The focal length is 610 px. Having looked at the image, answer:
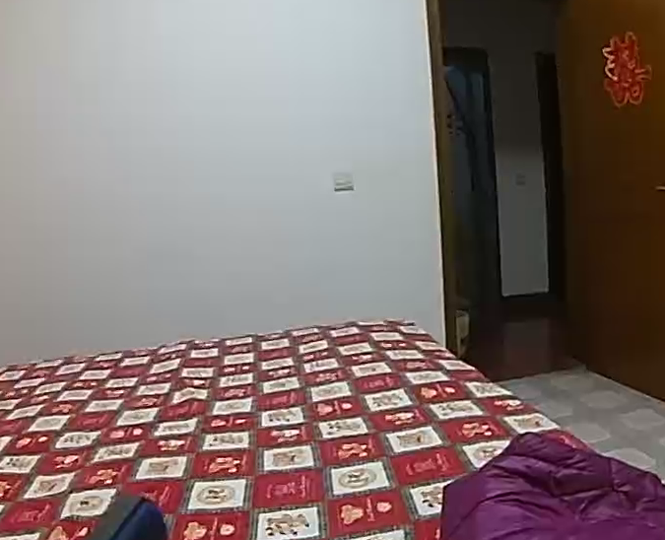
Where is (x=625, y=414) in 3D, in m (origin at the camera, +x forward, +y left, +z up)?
(2.442, -1.311, -0.639)

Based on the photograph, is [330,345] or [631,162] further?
[631,162]

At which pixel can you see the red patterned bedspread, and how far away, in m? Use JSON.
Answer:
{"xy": [234, 445], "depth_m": 0.976}

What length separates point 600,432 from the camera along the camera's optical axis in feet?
7.529

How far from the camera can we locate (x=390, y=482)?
0.799m

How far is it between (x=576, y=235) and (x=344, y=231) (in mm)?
1368

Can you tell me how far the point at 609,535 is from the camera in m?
0.478

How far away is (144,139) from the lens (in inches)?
101.93

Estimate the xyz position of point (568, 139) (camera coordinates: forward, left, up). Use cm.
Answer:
(316.3, -130.2, 75.7)

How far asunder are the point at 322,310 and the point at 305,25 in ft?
4.431

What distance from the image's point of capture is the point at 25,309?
2511mm

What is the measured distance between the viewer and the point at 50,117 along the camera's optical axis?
8.150 feet

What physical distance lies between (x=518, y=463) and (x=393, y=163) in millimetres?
2360

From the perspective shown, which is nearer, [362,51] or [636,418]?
[636,418]

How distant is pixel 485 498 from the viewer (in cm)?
55.5

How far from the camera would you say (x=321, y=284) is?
2.798 metres

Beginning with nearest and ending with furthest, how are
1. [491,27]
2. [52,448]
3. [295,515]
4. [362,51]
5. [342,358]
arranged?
1. [295,515]
2. [52,448]
3. [342,358]
4. [362,51]
5. [491,27]

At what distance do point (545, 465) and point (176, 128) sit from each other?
2394 millimetres
